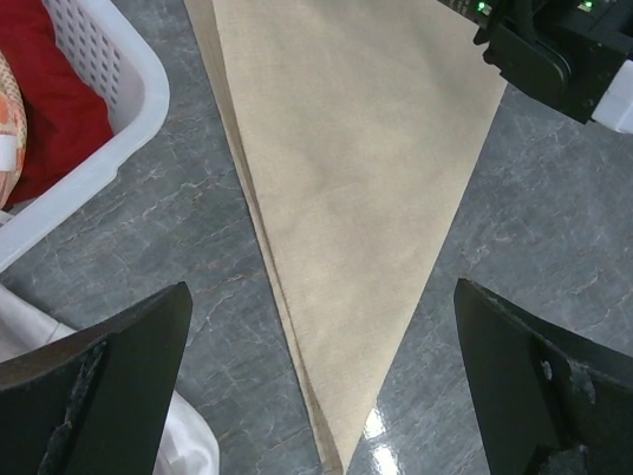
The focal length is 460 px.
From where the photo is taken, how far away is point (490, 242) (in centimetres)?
43.6

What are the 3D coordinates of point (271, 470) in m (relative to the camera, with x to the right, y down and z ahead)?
(-0.036, 0.186, 0.369)

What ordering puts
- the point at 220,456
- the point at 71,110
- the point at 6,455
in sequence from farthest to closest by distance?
1. the point at 220,456
2. the point at 71,110
3. the point at 6,455

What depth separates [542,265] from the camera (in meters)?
0.449

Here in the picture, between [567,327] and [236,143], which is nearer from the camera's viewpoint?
[236,143]

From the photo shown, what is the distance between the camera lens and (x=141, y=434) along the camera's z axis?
0.112 meters

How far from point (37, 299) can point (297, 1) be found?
1.048ft

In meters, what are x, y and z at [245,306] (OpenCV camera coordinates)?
(-0.057, 0.055, 0.373)

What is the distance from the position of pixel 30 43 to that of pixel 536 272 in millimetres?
450

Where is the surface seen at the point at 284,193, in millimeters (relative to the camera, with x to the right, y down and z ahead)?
(-27, -37, 387)

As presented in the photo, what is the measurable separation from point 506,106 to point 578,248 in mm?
161

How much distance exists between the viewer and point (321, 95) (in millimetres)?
403

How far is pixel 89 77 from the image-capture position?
323 millimetres

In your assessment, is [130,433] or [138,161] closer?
[130,433]

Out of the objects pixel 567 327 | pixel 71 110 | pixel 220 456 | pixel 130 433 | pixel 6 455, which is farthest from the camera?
pixel 567 327

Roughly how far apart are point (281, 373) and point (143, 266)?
13.8cm

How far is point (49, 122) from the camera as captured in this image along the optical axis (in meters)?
0.305

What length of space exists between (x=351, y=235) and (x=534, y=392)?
309 millimetres

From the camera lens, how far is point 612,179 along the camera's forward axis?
1.576 feet

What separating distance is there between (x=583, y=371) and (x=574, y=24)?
24.1 centimetres

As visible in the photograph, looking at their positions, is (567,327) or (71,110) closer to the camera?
(71,110)

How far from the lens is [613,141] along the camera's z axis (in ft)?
1.590

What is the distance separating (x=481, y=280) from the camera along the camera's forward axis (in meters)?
0.430
